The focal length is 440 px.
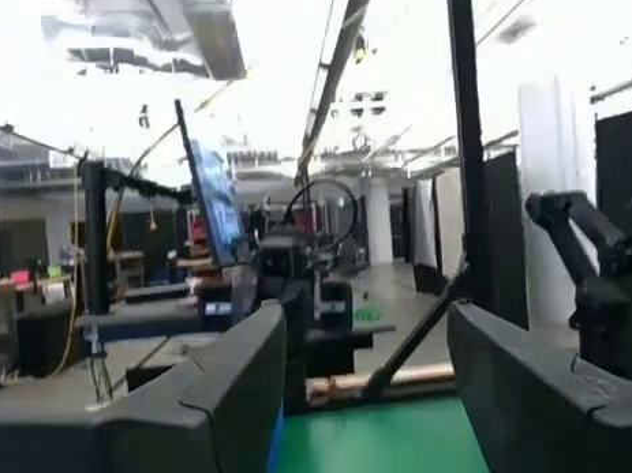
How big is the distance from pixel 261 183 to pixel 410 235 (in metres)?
1.933

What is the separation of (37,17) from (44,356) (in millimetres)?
2992

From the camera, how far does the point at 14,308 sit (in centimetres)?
449.5

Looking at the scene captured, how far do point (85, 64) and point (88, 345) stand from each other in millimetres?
3854

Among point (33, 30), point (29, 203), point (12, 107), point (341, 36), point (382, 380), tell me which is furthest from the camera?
point (29, 203)

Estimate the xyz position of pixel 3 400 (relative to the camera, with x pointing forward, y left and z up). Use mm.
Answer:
(3573, 2511, -1318)

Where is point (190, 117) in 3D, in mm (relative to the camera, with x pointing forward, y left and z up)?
(1209, 338, 321)

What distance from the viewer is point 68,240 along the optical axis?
5.127m

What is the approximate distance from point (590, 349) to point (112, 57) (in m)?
4.458

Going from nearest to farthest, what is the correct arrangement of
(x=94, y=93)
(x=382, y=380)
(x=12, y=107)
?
(x=382, y=380) → (x=12, y=107) → (x=94, y=93)

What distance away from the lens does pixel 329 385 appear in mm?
814

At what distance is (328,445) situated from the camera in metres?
0.639

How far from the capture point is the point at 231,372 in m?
0.070

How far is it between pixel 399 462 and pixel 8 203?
5.754 m

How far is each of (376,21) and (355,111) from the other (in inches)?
50.68

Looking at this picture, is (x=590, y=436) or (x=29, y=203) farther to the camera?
(x=29, y=203)

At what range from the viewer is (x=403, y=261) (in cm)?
561.4

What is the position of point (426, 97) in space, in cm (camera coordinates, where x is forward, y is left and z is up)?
(522.9, -131.7, 165.2)

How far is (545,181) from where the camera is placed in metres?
3.572

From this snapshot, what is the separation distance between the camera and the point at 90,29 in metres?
3.827

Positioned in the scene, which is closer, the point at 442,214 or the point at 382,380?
the point at 382,380

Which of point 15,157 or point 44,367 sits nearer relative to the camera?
point 44,367

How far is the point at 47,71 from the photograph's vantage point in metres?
4.010
